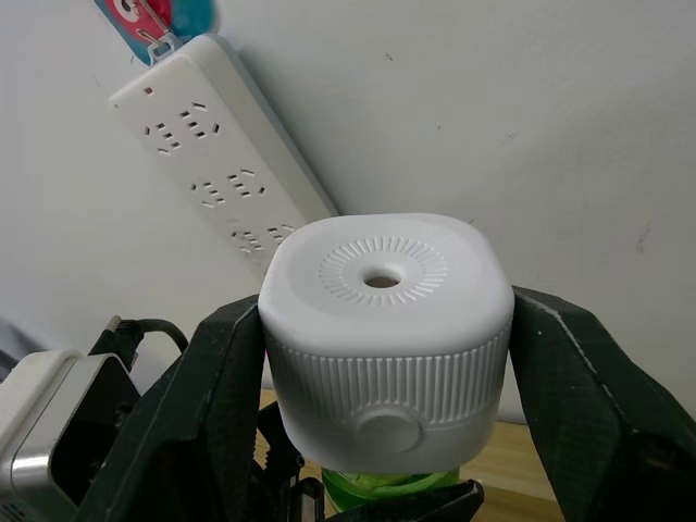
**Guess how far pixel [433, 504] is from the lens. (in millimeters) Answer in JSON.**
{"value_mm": 109}

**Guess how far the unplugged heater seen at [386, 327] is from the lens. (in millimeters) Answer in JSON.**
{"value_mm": 80}

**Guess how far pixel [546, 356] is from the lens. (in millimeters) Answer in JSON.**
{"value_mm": 81}

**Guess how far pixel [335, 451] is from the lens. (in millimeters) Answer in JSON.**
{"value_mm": 92}

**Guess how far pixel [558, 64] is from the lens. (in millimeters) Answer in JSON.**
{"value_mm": 173}

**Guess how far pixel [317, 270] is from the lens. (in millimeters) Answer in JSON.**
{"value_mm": 101}

